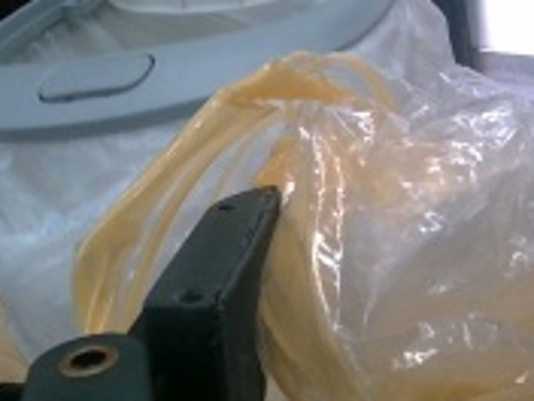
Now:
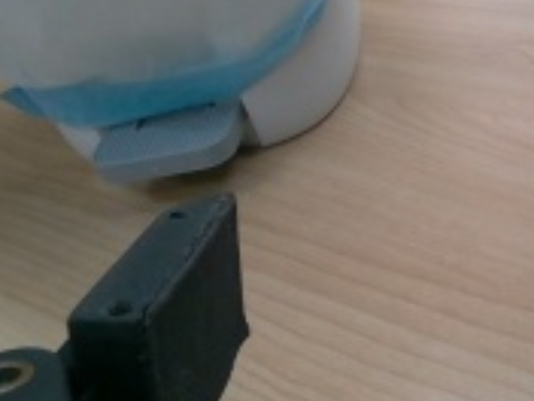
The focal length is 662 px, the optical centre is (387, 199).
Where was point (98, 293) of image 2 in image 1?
on the gripper
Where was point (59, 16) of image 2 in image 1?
out of view
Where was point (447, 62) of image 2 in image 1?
hidden
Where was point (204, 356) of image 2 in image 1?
on the gripper
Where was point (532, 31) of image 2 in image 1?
out of view
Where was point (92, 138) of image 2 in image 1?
out of view
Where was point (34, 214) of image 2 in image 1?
out of view
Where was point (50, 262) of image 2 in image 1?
out of view
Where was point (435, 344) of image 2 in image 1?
out of view
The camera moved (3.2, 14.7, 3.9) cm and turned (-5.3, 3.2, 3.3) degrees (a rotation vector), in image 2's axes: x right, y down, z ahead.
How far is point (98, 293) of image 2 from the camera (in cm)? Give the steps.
Match in image 1: it moves with the camera, so can't triangulate
Depth ≈ 7.4 cm
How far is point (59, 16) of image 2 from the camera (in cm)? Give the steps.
Match in image 1: out of view, so can't triangulate
Depth ≈ 24.8 cm
